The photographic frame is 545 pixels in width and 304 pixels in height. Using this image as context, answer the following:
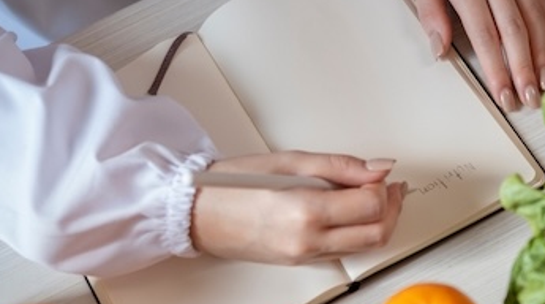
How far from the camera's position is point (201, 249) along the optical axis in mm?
825

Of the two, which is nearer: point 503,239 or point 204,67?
point 503,239

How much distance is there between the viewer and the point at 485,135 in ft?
2.74

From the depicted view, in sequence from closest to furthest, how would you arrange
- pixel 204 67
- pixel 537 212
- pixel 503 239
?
pixel 537 212 → pixel 503 239 → pixel 204 67

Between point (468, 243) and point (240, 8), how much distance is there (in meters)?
0.31

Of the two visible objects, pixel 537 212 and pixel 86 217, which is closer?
pixel 537 212

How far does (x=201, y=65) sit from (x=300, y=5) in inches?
4.2

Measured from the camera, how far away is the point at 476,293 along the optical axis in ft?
2.55

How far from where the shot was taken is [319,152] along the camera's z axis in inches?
33.8

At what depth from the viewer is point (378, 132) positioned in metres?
0.86

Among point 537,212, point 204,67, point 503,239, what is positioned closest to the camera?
point 537,212

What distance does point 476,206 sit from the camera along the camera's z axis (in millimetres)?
801

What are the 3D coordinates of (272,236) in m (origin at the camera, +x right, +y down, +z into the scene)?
(0.00, 0.06, 0.79)

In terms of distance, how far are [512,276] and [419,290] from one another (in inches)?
2.4

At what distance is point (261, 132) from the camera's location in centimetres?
89

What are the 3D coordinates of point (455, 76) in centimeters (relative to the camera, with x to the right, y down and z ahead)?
(16, -6, 87)

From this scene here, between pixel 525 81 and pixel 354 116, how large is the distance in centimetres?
15

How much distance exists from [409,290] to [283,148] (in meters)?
0.27

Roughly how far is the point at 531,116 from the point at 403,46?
0.44 feet

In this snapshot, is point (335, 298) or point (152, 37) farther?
point (152, 37)

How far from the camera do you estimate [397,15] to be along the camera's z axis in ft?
3.04

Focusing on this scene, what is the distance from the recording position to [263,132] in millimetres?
894

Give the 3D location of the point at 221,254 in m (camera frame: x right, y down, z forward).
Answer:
(-0.04, 0.08, 0.82)
